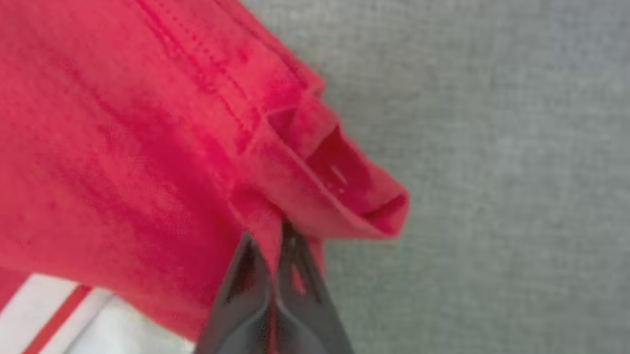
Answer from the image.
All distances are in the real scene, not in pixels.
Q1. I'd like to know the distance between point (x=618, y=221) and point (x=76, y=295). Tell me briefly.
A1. Best guess: 6.0in.

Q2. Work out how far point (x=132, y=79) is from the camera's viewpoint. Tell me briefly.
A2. I'd say 4.4in.

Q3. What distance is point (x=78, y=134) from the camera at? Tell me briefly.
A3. Depth: 4.4in.

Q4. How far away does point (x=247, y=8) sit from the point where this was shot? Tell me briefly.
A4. I'd estimate 4.7in.

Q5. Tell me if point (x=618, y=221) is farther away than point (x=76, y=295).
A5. Yep.

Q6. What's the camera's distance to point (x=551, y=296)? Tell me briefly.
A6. 5.1in from the camera.

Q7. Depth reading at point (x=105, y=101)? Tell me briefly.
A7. 4.4in or so.

